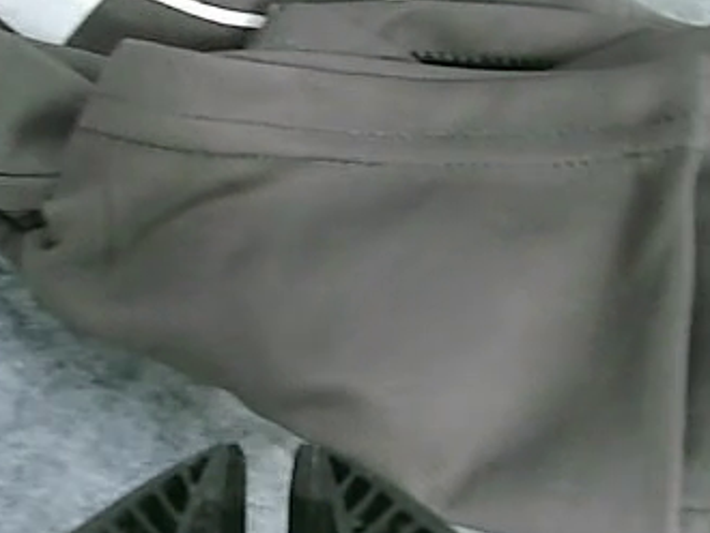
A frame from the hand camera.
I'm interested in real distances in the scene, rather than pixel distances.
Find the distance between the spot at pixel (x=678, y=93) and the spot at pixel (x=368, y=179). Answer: around 2.3 inches
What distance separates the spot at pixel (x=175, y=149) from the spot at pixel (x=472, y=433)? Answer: around 2.9 inches
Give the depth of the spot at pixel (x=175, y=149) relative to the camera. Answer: around 6.9 inches
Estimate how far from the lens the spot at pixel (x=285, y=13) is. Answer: around 7.8 inches
